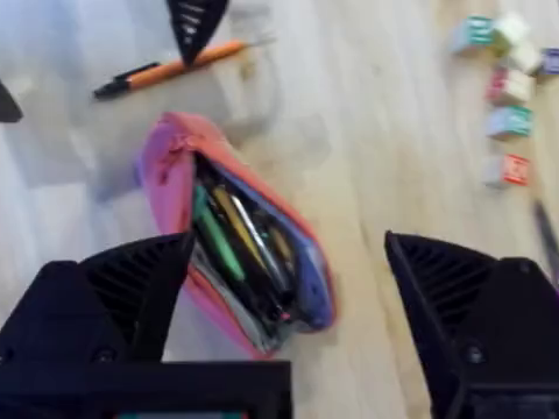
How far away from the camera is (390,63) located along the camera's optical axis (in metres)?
0.454

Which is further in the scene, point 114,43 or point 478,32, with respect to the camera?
point 478,32

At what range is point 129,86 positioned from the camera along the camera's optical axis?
0.389 m

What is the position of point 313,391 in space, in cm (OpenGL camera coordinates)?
(3.3, -17.6, -41.4)

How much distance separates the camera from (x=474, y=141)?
47.1 centimetres

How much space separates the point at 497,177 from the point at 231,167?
0.300 meters

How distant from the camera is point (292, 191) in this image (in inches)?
16.64

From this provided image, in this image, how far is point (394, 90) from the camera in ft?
1.487

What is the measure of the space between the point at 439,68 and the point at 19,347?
471 mm

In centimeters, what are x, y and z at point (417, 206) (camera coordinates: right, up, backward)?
(14.7, 0.3, -45.1)

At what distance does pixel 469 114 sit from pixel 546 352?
1.359 ft

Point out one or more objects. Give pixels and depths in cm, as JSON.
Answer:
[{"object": "orange pen", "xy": [170, 66], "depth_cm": 39.7}, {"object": "bag", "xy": [241, 251], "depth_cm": 37.5}]

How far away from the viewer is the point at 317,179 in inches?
16.88

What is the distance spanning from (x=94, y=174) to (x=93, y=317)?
288 millimetres

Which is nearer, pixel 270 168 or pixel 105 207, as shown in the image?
pixel 105 207

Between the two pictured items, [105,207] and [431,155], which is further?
[431,155]

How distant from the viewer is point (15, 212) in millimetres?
368

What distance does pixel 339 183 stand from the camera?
1.422 ft
